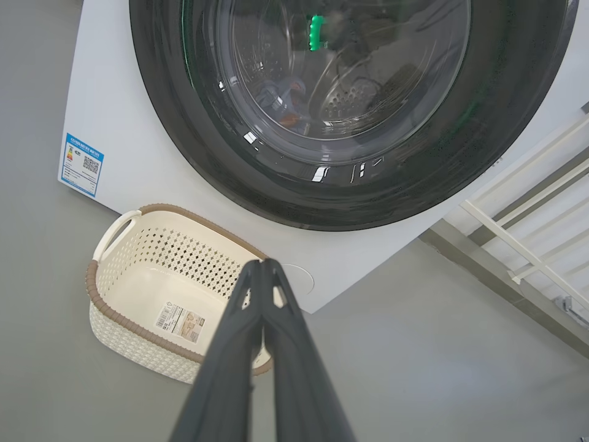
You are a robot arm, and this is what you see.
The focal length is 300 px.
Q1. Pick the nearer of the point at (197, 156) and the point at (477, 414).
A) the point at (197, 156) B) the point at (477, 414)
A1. A)

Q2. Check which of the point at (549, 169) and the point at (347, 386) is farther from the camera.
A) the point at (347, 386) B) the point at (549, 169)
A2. B)

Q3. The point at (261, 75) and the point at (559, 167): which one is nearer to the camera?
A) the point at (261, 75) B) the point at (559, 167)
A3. A)

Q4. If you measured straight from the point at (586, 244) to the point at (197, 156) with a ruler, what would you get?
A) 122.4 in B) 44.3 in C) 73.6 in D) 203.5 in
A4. C)

